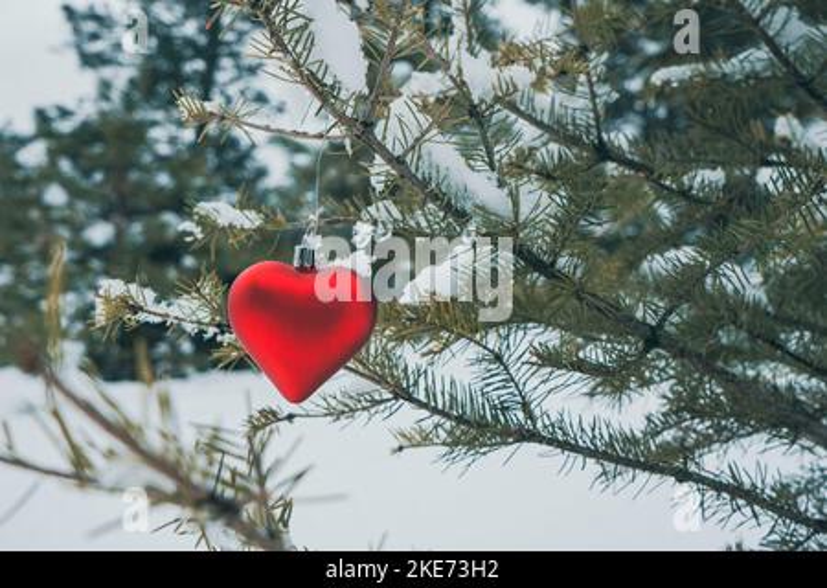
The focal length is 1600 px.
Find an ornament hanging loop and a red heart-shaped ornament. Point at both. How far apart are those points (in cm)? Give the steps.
Ornament hanging loop: pixel (311, 228), depth ≈ 78.8 cm
Red heart-shaped ornament: pixel (300, 324), depth ≈ 76.1 cm
Gap in the image plane ≈ 4.7 cm
Depth gap = 78.8 - 76.1 = 2.7 cm
Total distance = sqrt(gap in the image plane^2 + depth gap^2) = sqrt(4.7^2 + 2.7^2) = 5.4 cm
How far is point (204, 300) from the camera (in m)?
0.865
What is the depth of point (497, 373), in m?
0.869
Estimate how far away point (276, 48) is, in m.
0.678
